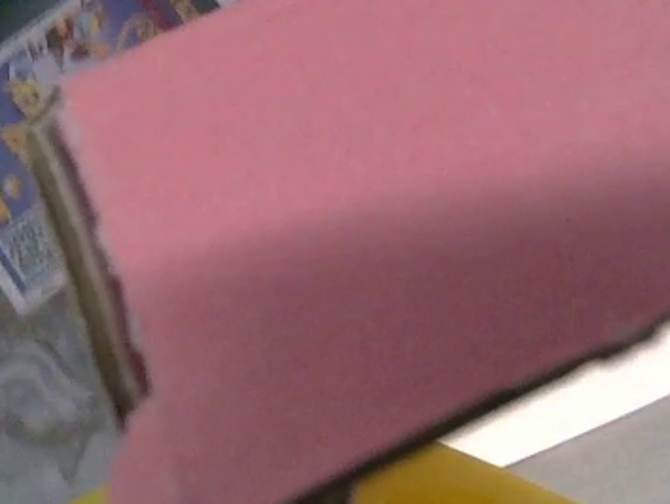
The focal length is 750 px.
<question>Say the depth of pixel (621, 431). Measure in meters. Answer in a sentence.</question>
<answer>The z-distance from the camera to pixel (621, 431) is 0.163 m.</answer>
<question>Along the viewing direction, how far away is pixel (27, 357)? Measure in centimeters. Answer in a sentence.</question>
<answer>In camera coordinates, pixel (27, 357) has a depth of 19.5 cm.</answer>
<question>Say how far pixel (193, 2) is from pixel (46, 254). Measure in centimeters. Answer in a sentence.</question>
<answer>The estimated distance from pixel (46, 254) to pixel (193, 2) is 7.2 cm.</answer>
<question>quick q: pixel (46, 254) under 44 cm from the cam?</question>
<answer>Yes.</answer>
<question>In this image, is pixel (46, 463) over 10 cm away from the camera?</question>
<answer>Yes.</answer>
